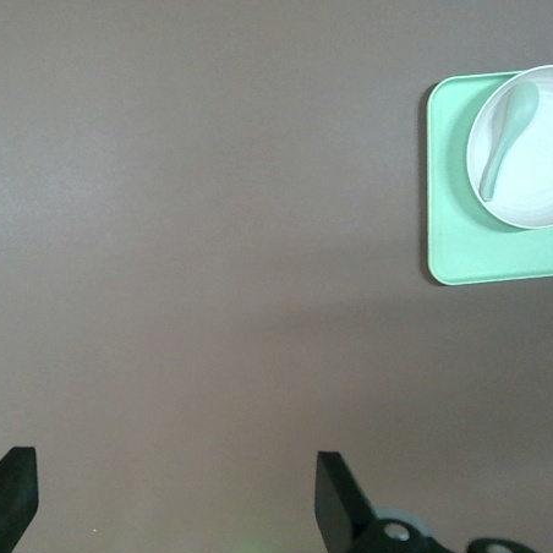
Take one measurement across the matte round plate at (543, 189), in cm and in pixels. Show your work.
Physical size ≈ 19.5 cm
Edge pixels: (530, 70), (530, 228)
Apparent size = 228 - 70 = 158 px
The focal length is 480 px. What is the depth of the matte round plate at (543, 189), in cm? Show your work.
Depth = focal length × physical size / apparent size = 480 × 19.5 / 158 = 59.2 cm
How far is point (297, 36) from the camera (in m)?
0.588
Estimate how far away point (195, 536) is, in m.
0.698
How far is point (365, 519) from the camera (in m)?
0.114
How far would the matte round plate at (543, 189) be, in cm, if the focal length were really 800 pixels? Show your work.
Depth = focal length × physical size / apparent size = 800 × 19.5 / 158 = 98.7 cm
